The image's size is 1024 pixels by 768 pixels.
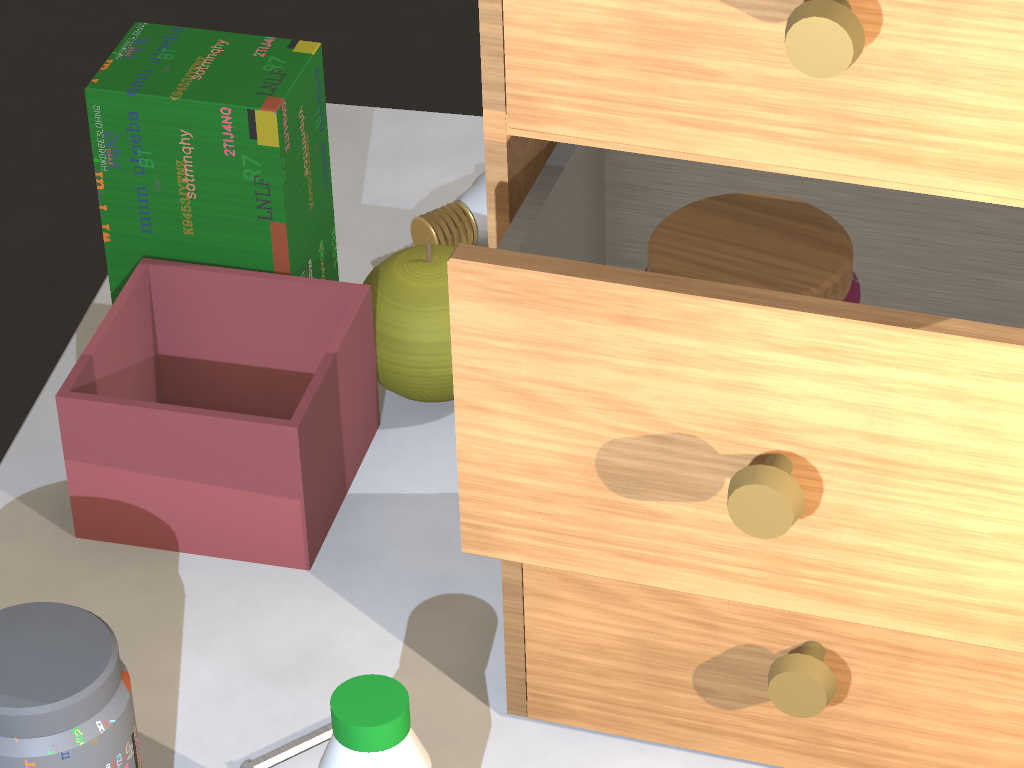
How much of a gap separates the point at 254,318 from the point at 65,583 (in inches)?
6.38

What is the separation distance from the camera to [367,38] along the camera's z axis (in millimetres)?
3688

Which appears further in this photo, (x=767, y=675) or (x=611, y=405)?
(x=767, y=675)

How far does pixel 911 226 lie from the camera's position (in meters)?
1.212

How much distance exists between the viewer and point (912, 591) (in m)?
1.107

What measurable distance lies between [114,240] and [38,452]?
10.9cm

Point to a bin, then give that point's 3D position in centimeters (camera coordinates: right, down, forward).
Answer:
(214, 455), at (-13.4, 3.2, 137.9)

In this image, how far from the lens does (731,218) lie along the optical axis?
114.8cm

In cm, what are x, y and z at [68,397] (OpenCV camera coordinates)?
(-20.0, 0.6, 138.1)

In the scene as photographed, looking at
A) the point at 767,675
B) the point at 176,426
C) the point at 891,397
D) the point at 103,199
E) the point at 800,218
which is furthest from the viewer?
the point at 103,199

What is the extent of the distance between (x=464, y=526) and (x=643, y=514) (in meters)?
0.073

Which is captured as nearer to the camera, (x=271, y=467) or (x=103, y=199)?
(x=271, y=467)

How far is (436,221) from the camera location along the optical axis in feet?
5.191

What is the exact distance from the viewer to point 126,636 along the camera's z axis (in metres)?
1.372

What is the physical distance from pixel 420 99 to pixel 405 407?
209.0 centimetres

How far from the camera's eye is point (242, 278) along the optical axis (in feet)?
4.785

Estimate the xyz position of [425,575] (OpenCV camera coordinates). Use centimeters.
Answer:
(-4.0, 8.8, 140.0)

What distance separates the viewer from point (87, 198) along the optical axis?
11.197 ft
